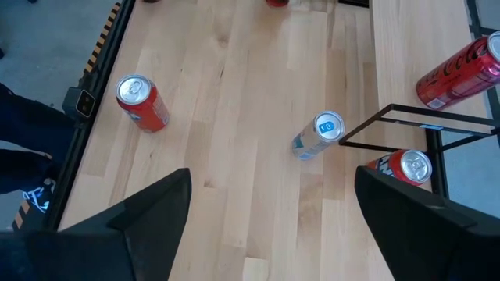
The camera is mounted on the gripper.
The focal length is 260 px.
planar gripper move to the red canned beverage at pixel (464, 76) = Right: 28.5 cm; up: 1.6 cm.
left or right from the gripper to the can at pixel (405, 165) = Right.
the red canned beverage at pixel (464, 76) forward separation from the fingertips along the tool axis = 26.0 cm.
